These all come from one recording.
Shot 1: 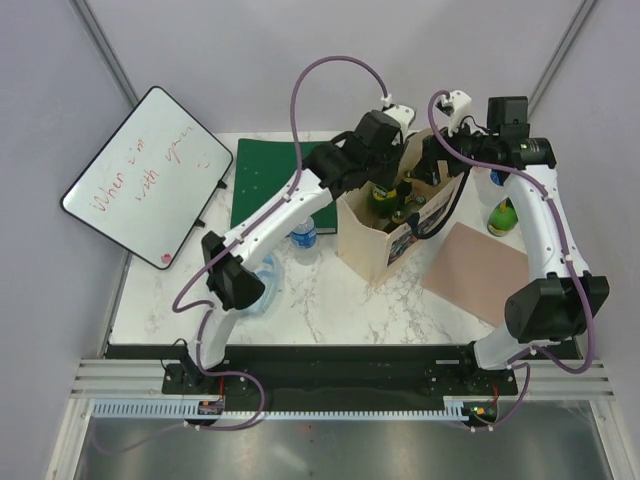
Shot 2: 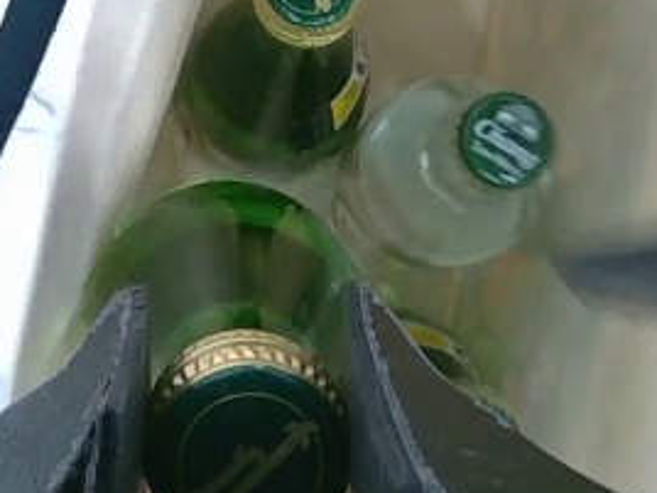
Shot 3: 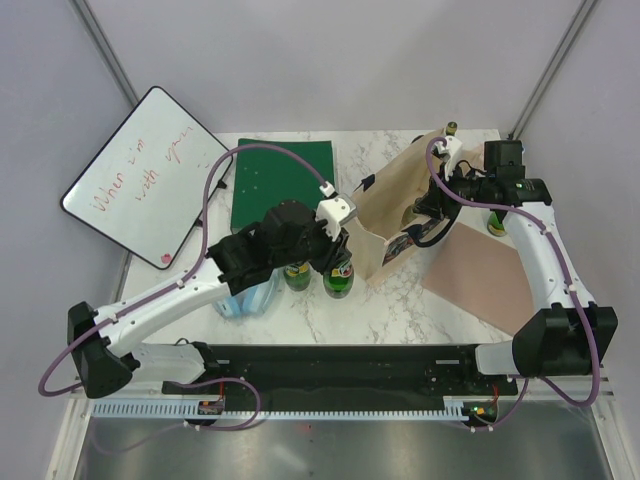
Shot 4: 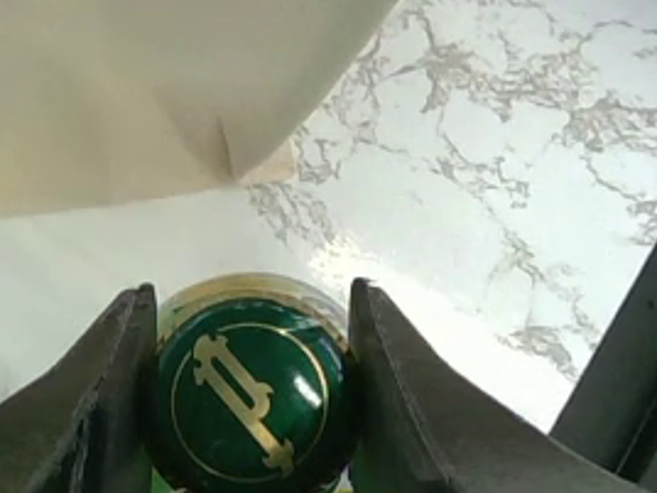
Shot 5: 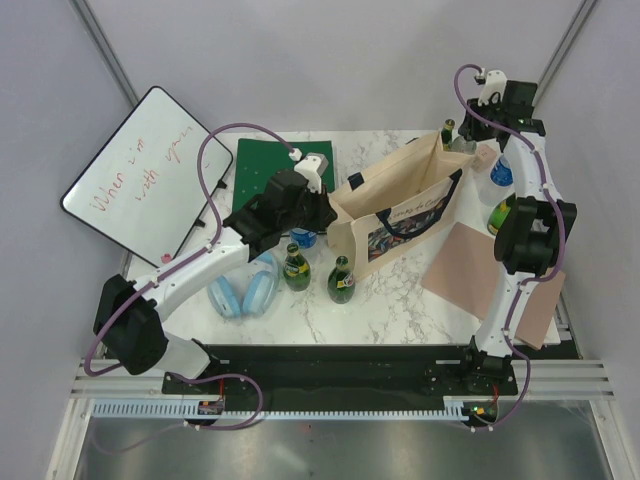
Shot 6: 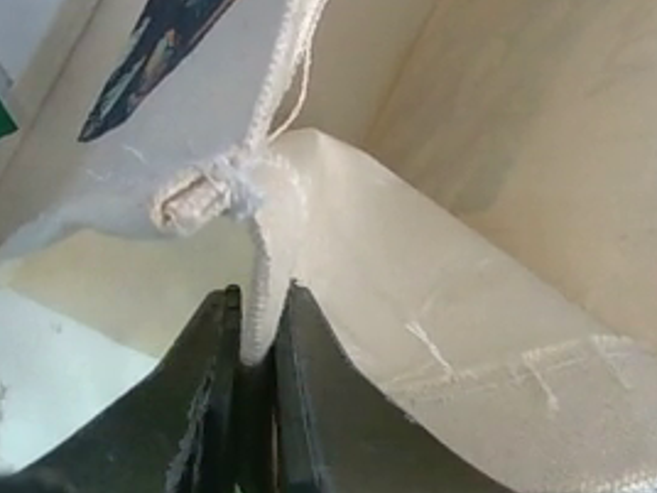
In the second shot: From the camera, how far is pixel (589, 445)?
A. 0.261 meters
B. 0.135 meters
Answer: A. 0.261 meters
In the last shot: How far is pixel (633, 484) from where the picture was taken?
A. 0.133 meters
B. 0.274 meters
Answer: A. 0.133 meters
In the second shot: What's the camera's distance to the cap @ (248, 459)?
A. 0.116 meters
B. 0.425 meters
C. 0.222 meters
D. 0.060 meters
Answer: A. 0.116 meters
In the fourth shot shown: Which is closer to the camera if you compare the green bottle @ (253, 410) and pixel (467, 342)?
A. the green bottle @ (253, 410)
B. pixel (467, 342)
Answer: A. the green bottle @ (253, 410)
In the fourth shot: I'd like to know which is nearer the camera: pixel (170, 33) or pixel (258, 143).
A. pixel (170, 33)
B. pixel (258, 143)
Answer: A. pixel (170, 33)
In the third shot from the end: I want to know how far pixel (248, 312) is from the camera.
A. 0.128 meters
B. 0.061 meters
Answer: A. 0.128 meters
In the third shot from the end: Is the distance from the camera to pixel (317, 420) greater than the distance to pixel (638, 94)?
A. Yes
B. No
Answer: B. No
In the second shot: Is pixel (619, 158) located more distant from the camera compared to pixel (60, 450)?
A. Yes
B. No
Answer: A. Yes
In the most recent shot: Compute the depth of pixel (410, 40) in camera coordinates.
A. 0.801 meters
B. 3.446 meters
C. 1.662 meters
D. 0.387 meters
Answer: D. 0.387 meters
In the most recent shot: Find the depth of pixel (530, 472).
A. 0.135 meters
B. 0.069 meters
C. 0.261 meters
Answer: A. 0.135 meters
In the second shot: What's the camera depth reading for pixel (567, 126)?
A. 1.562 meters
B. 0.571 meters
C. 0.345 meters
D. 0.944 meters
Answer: C. 0.345 meters
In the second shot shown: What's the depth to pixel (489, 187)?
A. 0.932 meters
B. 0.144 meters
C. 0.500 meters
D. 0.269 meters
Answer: D. 0.269 meters
